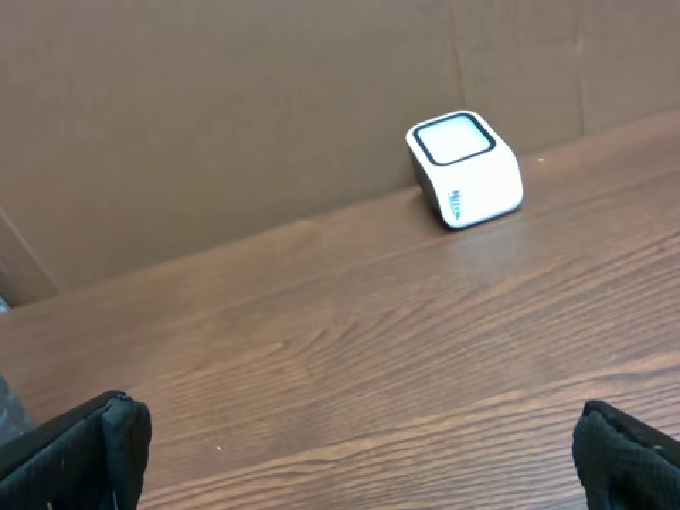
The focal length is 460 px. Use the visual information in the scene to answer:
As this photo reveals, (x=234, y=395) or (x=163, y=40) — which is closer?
(x=234, y=395)

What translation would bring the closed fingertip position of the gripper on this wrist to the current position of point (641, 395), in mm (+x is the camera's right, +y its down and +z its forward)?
(174, 49, 166)

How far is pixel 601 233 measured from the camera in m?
0.404

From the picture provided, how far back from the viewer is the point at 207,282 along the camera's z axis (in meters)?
0.562

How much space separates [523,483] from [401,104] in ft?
1.514

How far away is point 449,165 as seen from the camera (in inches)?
18.49

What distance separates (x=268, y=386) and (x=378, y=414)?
0.337ft

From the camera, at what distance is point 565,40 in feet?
1.777

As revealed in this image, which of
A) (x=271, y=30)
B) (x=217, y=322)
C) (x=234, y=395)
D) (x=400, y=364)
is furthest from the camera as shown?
(x=271, y=30)

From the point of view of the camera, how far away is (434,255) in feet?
1.500

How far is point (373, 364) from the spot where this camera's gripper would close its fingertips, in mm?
265

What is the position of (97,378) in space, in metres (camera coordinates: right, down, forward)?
(-0.237, 0.121, 0.454)

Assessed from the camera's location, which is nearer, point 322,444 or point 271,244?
point 322,444

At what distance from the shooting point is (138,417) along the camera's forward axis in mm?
99

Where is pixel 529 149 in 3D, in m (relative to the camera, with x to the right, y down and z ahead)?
(0.253, -0.141, 0.605)

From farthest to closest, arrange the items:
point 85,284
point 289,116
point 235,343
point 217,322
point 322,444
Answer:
point 85,284
point 289,116
point 217,322
point 235,343
point 322,444

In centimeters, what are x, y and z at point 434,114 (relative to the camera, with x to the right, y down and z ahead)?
(12.1, -18.0, 58.5)

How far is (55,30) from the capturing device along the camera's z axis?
1.776 feet

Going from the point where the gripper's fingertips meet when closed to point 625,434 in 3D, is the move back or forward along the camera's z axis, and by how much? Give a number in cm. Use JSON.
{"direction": "back", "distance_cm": 1.7}

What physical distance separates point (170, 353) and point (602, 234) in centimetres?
41.9

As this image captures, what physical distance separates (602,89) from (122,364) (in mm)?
645

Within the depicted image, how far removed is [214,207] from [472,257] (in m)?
0.380

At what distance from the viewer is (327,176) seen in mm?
629

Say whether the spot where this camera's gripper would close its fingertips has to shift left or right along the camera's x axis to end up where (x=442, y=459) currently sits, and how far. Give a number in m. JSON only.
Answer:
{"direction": "right", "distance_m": 0.058}

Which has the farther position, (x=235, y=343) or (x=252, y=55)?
(x=252, y=55)

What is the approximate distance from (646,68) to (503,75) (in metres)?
0.182

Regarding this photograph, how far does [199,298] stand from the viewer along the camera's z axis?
1.748 feet
